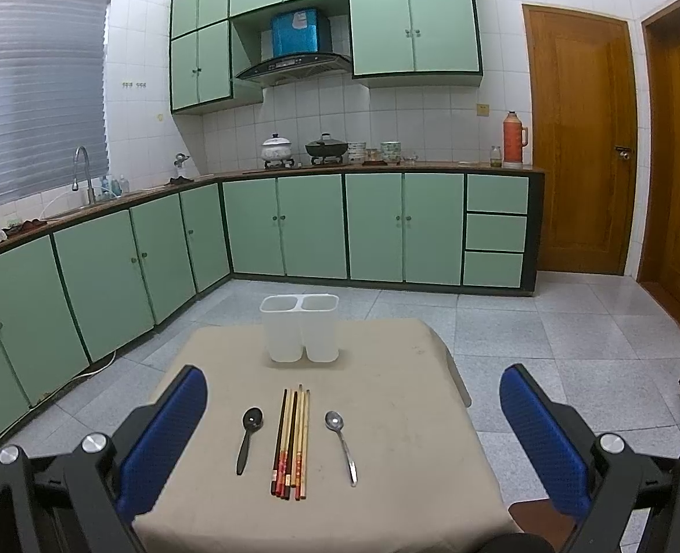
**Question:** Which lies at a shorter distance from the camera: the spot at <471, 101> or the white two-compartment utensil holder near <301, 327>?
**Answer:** the white two-compartment utensil holder near <301, 327>

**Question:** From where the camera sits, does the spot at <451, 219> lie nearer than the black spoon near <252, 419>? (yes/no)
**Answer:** no

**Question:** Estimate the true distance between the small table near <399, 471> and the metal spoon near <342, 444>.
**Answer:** 10.1 cm

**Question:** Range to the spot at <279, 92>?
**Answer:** 258.7 cm

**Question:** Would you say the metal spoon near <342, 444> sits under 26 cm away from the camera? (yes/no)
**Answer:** no

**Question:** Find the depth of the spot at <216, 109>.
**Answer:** 267.8 cm

